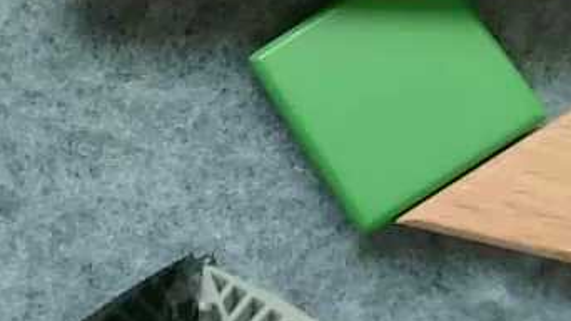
Q1. I'm about to grab the green square seen at x=396, y=89. How wide is it?
A1. 3 centimeters

Q2. Report the depth value at the wooden triangle seen at x=556, y=194.
A2. 12 centimeters

